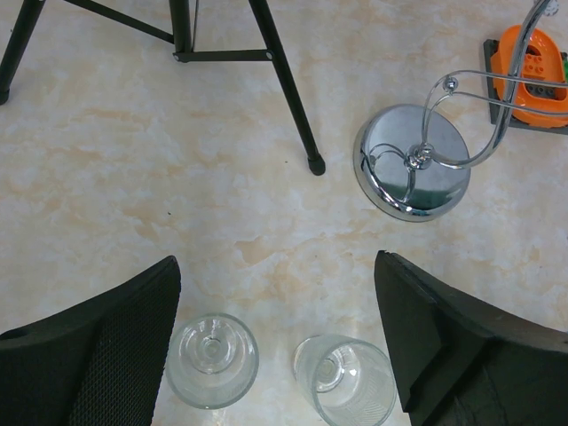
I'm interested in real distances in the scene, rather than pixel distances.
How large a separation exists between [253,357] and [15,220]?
275 mm

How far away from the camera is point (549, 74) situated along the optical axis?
1.695ft

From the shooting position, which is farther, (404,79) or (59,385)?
(404,79)

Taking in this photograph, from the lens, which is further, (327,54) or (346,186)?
(327,54)

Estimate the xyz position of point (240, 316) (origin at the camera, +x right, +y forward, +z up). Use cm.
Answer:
(-4.6, 39.6, -10.7)

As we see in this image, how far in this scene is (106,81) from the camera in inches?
16.96

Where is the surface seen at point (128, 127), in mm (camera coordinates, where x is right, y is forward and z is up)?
(-172, 422, 95)

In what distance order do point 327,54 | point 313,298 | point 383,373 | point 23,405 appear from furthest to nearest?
point 327,54, point 313,298, point 383,373, point 23,405

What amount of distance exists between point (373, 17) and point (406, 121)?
0.168m

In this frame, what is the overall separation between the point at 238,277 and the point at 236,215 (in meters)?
0.067

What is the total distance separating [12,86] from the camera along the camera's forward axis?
410 millimetres

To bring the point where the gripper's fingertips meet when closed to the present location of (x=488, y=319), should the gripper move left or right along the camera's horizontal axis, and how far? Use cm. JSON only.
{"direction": "right", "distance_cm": 4.5}

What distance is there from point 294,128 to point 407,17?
245mm

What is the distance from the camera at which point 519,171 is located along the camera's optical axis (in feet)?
1.644

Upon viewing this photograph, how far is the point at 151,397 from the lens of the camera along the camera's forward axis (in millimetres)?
113

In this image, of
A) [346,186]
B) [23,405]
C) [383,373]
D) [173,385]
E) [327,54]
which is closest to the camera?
[23,405]

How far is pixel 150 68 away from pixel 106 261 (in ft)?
0.740

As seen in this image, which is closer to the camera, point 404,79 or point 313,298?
point 313,298

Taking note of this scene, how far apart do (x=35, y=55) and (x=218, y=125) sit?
0.714 ft

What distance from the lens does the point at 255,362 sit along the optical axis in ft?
1.242

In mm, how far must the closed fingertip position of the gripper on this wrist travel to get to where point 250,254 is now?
267

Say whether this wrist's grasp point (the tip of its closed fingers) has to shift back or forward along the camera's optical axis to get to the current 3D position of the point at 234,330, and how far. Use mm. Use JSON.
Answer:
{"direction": "forward", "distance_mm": 241}

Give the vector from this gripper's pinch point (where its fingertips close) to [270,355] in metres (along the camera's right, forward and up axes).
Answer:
(-0.013, 0.243, -0.127)

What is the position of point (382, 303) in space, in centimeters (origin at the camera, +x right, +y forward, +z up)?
(3.5, 13.7, -3.3)

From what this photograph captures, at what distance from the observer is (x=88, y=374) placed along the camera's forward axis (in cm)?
7.6

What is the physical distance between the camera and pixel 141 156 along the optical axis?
0.417 m

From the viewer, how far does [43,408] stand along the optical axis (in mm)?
62
